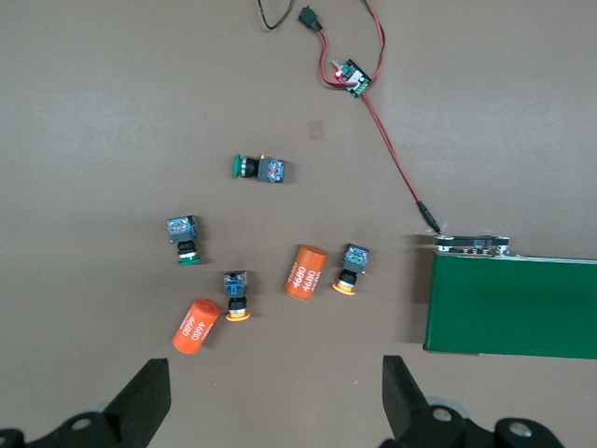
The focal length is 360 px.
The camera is 23.1 inches above the table.
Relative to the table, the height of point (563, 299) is 2.8 inches.
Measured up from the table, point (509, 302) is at 2.7 inches.
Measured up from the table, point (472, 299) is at 2.7 inches.
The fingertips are 17.2 inches off the table.
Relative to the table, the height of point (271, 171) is 1.0 inches.
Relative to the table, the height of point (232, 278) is 1.1 inches.
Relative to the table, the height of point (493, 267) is 2.7 inches.
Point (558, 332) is 2.8 inches above the table.
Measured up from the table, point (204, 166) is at 0.0 inches.
